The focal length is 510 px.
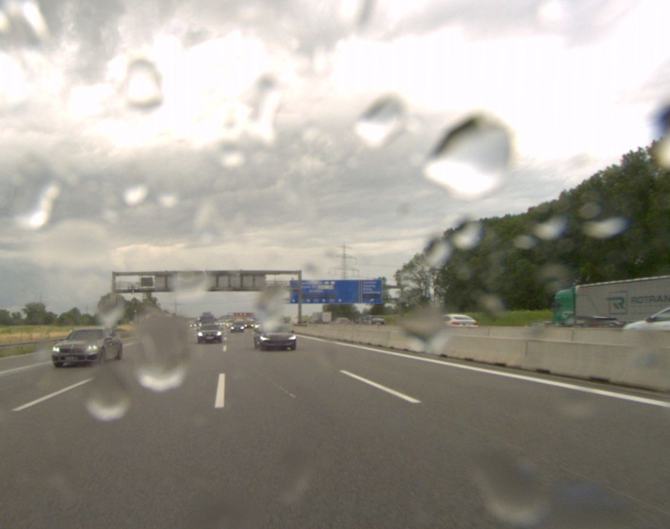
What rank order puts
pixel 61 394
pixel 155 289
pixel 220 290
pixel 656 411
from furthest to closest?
pixel 220 290 > pixel 155 289 > pixel 61 394 > pixel 656 411

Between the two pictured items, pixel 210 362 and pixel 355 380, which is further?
pixel 210 362

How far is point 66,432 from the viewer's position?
22.5ft

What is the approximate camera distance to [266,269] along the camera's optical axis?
73365 mm

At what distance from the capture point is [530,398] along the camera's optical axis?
1098cm

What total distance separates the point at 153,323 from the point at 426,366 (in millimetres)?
26703

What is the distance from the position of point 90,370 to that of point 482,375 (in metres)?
12.7

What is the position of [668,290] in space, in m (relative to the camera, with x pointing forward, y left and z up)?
(35.63, -18.60, -1.82)

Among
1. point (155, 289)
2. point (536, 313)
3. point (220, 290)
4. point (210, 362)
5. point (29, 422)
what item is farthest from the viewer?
point (536, 313)

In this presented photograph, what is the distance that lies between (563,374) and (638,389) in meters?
2.29

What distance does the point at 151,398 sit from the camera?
1042 cm

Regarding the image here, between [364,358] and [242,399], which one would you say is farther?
[364,358]

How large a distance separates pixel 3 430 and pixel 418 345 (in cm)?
1843

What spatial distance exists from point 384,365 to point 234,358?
6735mm

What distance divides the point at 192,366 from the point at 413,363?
25.2 ft

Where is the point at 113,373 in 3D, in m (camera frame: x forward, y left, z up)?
(15.65, 7.49, -3.56)

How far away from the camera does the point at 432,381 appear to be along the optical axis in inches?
521

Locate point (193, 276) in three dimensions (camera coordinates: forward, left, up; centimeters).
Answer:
(7129, 2079, -139)

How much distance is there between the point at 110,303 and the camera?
68.6 metres

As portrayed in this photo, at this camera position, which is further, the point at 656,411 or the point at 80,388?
the point at 80,388

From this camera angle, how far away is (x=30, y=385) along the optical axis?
1238cm

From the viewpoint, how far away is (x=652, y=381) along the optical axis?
11.4 m

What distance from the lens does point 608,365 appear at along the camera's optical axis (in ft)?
41.2
